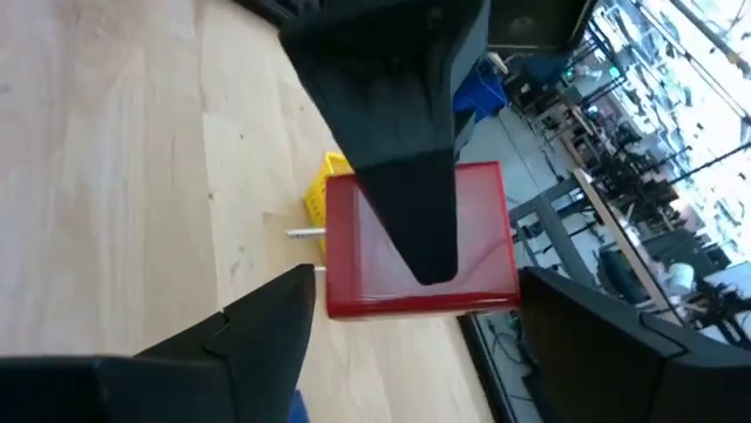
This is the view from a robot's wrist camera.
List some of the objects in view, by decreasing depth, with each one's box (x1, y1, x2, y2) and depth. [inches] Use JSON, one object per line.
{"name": "yellow plastic basket", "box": [305, 152, 352, 254], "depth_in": 14.0}
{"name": "wooden workbench", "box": [0, 0, 490, 423], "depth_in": 11.2}

